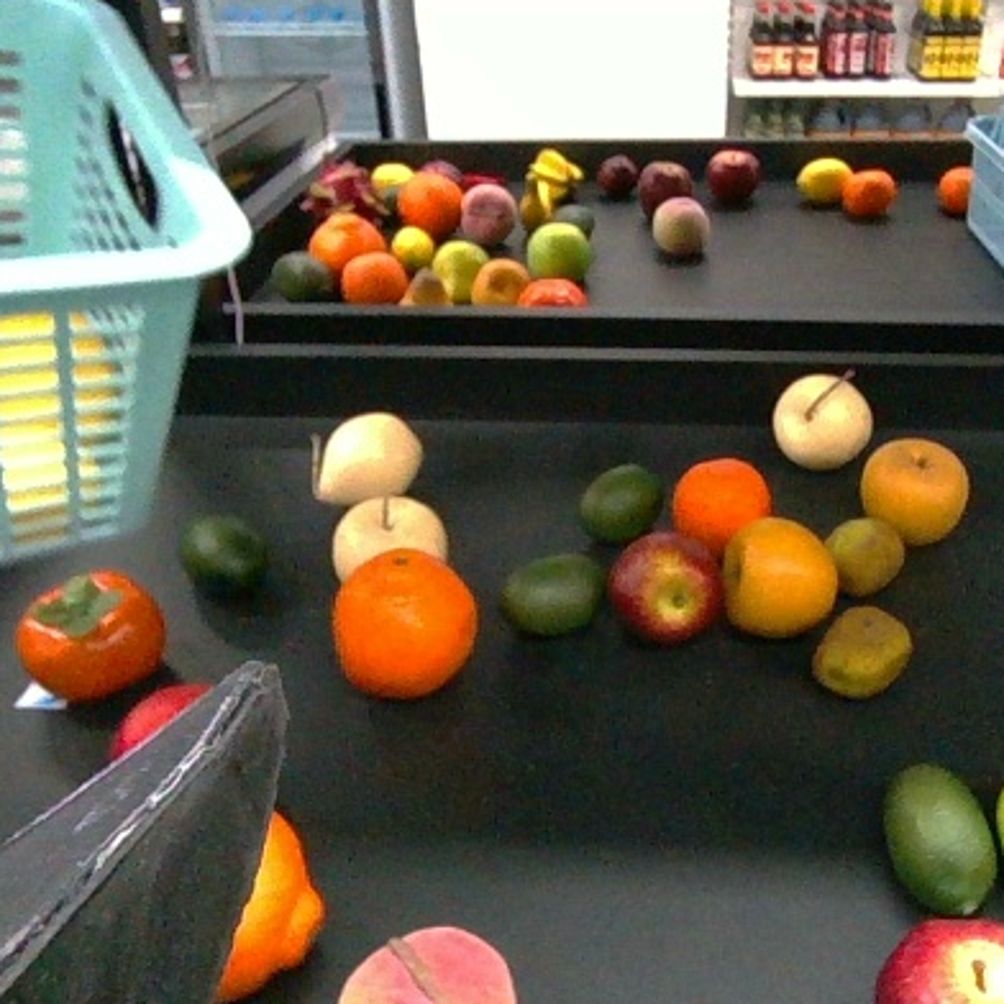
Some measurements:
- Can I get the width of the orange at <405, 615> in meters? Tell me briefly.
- That'd be about 0.095 m.
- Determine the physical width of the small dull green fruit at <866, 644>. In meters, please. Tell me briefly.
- Approximately 0.056 m.
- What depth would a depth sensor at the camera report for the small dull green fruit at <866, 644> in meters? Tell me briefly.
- Roughly 0.694 m.
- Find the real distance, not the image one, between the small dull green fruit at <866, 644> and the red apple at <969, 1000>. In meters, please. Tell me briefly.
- About 0.270 m.
